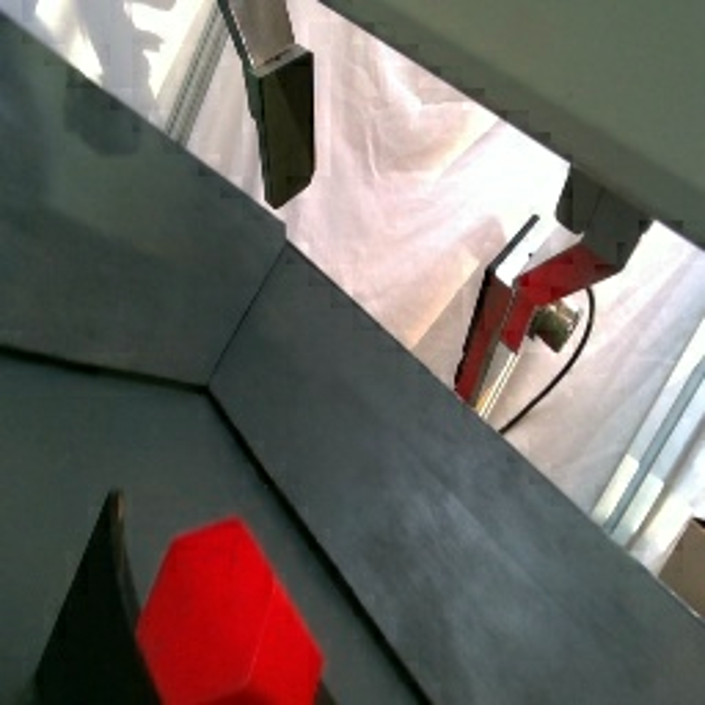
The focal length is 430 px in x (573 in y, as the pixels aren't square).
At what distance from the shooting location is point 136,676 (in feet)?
0.485

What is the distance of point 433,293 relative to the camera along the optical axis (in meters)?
0.607

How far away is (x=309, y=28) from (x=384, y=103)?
0.757 feet

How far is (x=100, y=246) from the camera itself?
38.8cm

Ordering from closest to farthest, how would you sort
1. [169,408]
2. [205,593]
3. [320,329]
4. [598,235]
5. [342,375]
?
1. [598,235]
2. [205,593]
3. [169,408]
4. [342,375]
5. [320,329]

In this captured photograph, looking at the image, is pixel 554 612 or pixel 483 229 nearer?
pixel 554 612

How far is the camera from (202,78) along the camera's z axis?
3.020 ft

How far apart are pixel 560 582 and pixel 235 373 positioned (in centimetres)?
35.5

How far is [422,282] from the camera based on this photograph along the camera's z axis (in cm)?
62.1

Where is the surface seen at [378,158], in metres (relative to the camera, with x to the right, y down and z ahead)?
(0.058, -0.248, 0.721)

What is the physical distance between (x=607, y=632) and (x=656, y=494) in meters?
0.144

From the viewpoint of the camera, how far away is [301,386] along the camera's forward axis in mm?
475

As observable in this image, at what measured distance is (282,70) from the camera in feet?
0.435

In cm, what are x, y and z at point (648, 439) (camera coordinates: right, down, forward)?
(31.7, 6.5, 44.4)

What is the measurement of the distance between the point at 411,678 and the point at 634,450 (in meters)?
0.303

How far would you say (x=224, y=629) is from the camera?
5.70 inches

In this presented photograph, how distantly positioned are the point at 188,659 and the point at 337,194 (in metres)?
0.669

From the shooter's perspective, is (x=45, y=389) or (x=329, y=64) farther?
(x=329, y=64)

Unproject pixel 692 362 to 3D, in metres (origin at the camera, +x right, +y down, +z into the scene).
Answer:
(0.361, 0.005, 0.442)

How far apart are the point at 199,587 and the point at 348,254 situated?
58.9cm

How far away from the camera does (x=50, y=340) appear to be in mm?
345

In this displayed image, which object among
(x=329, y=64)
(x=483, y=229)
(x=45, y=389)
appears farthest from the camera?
(x=329, y=64)

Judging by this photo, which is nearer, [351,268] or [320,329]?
[320,329]
